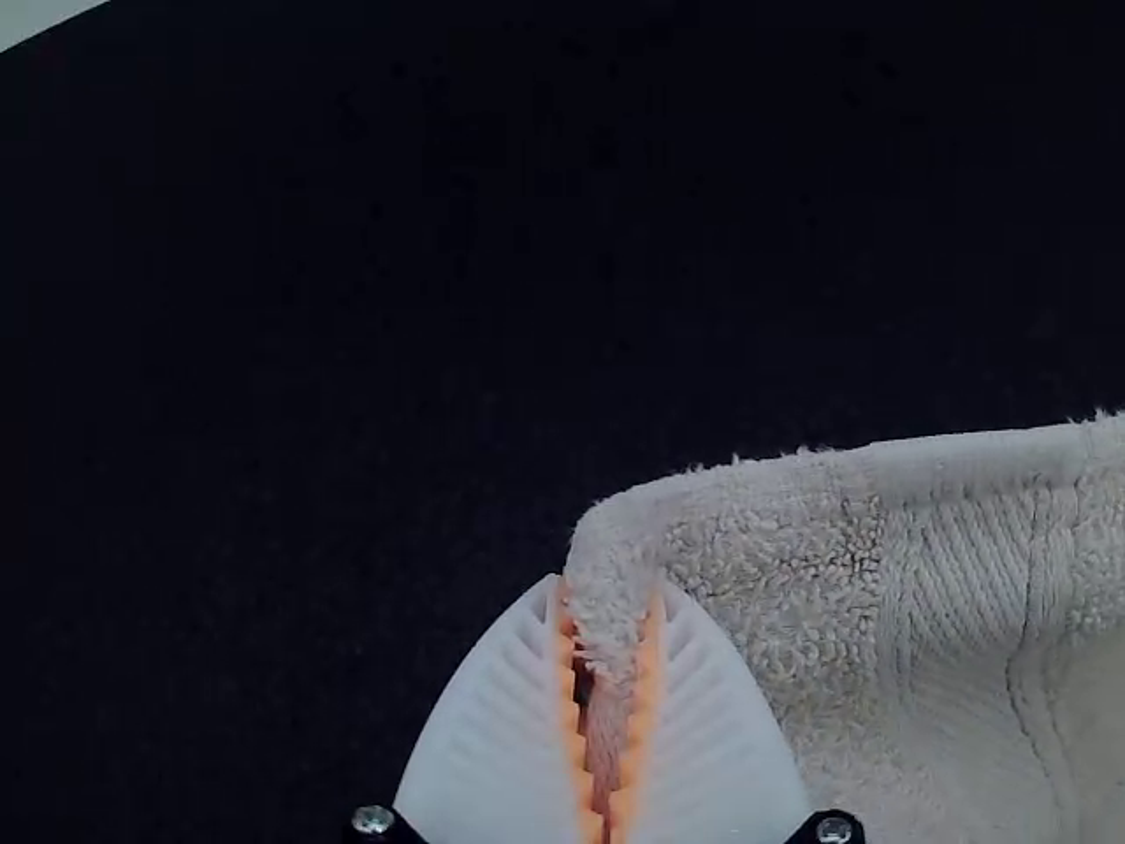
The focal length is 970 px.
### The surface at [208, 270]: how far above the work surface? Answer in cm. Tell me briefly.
The surface at [208, 270] is 0.0 cm above the work surface.

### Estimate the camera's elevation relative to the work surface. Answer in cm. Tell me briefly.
The camera is 24.0 cm above the work surface.

